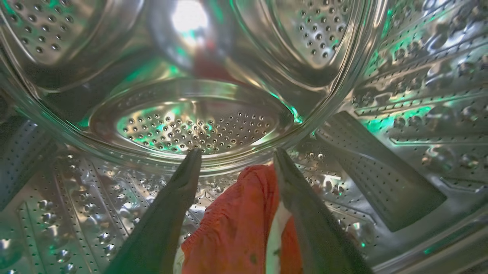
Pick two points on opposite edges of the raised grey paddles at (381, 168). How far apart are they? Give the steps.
Actual size ≈ 15.4 cm
Opposite edges: (337, 113), (421, 217)
Size in pixels = √((421 - 337)² + (217 - 113)²) = 134 px
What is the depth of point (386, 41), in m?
0.235
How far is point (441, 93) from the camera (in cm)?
17.8
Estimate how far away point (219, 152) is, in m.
0.360
